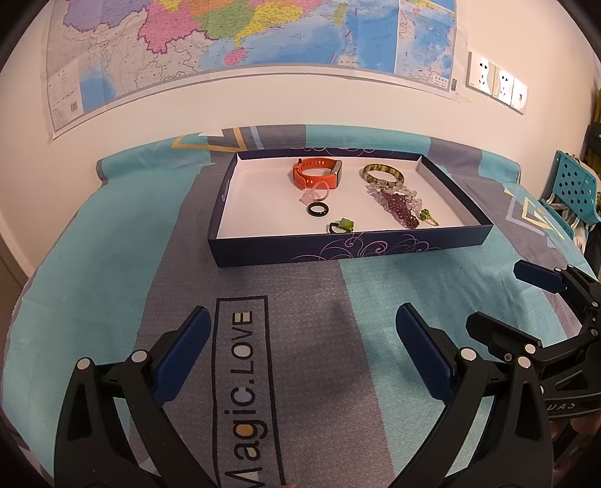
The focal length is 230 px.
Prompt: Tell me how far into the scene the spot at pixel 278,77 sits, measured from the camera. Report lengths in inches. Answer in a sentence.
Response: The range from the camera to the spot at pixel 278,77 is 12.2 in.

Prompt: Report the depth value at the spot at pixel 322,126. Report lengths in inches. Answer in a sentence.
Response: The range from the camera to the spot at pixel 322,126 is 14.3 in.

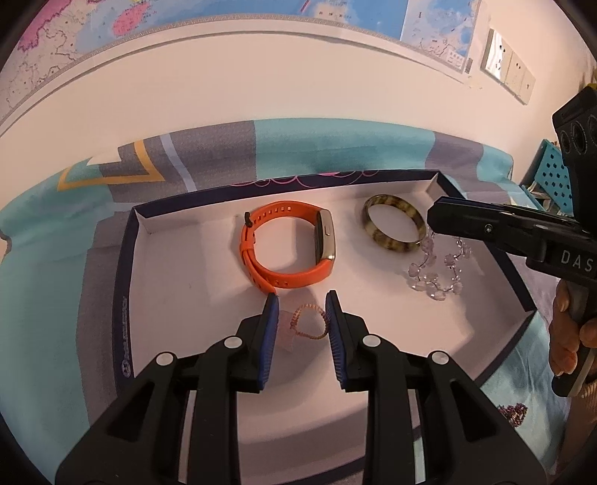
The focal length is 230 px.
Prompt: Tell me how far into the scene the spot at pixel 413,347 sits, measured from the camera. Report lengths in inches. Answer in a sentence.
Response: The range from the camera to the spot at pixel 413,347 is 4.9 in.

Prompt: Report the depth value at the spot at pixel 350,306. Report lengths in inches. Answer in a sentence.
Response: The range from the camera to the spot at pixel 350,306 is 5.5 in.

